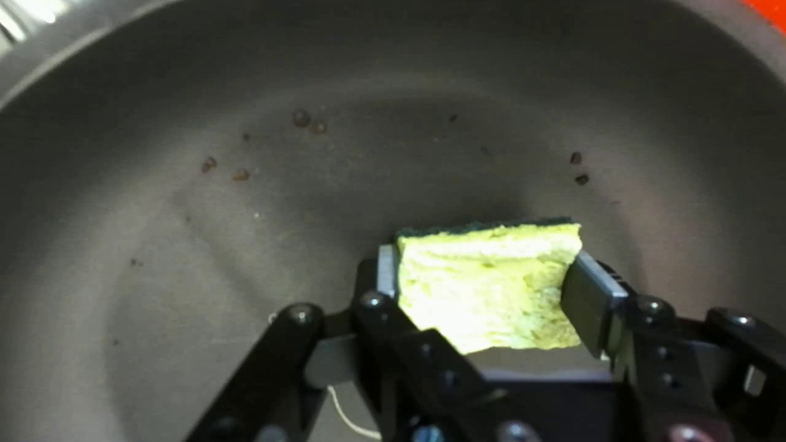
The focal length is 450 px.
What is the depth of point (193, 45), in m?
0.122
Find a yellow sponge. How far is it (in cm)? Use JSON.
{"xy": [485, 291], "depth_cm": 15.6}
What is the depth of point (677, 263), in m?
0.187
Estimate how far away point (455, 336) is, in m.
0.159
